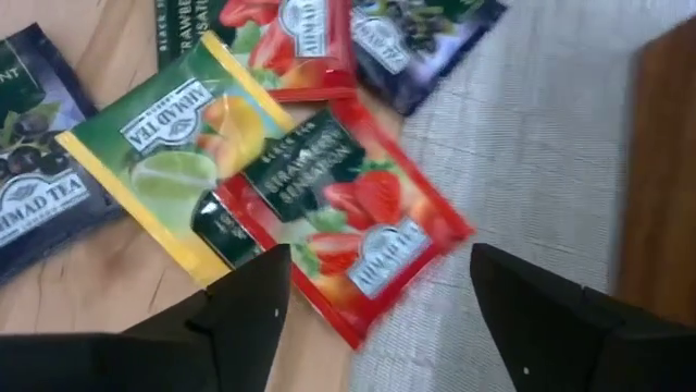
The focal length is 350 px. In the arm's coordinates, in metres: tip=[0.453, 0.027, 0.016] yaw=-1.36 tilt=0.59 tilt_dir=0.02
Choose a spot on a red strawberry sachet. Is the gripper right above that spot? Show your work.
Red strawberry sachet: at (348, 222)
Going straight down, the gripper lands at: (378, 258)
Error right in the image ≈ -0.012 m
Error up in the image ≈ 0.013 m
Image right, in the arm's axes = (cos(yaw), sin(yaw)) = (cos(-1.36), sin(-1.36)) = (0.209, -0.978)
Image up, in the arm's axes = (-sin(yaw), cos(yaw)) = (0.978, 0.209)
Move = error right · image right + error up · image up = -0.012 · (0.209, -0.978) + 0.013 · (0.978, 0.209) = (0.010, 0.014) m
Target = tip + move = (0.453, 0.027) + (0.010, 0.014) = (0.463, 0.041) m
Distance to move = √(0.010² + 0.014²) = 0.017 m
Lined up (within 0.02 m)? 0.017 < 0.02, so yes
